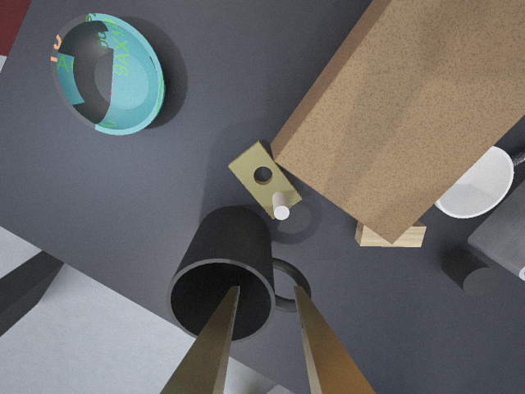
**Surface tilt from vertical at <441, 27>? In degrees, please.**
About 90°.

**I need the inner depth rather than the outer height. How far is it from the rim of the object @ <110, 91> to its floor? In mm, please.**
About 19 mm.

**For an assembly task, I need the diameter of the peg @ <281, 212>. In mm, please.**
About 12 mm.

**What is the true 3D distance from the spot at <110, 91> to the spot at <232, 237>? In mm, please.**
About 156 mm.

